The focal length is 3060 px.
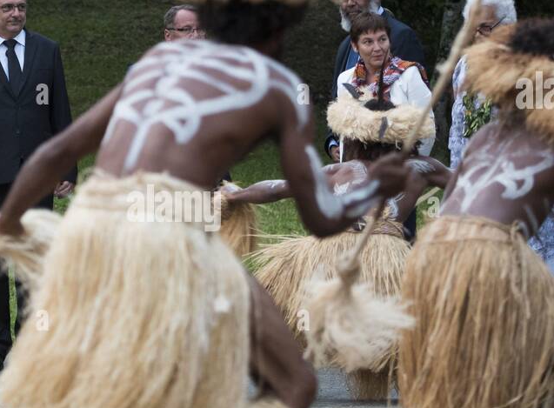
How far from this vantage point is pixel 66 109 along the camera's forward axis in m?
18.1

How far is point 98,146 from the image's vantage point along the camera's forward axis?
9069mm

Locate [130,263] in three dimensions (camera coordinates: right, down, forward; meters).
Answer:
(-0.40, 0.16, 8.38)

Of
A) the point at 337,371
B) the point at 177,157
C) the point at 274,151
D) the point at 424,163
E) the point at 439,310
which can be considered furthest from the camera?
the point at 274,151

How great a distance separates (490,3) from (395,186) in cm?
587

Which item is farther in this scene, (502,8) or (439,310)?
(502,8)

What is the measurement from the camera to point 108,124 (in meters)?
8.95

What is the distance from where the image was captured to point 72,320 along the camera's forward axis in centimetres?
854

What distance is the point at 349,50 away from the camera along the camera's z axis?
17.0 meters

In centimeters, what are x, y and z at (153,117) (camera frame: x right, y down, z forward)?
(-35, -25, 864)

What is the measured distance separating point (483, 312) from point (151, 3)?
37742mm

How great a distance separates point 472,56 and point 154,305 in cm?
335

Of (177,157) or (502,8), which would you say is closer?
(177,157)

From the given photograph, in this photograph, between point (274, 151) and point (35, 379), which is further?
point (274, 151)

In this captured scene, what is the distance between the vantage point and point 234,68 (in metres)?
8.70

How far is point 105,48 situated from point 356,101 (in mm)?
29516

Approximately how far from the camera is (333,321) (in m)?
9.66

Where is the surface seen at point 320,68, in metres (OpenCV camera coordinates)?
(0.60, -1.86, 42.08)

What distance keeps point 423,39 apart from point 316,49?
232 inches

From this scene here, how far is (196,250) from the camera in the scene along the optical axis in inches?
335

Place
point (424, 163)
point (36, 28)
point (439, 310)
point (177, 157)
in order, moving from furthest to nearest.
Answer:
point (36, 28), point (424, 163), point (439, 310), point (177, 157)

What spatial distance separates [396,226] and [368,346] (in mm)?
5405

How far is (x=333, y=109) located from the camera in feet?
49.1
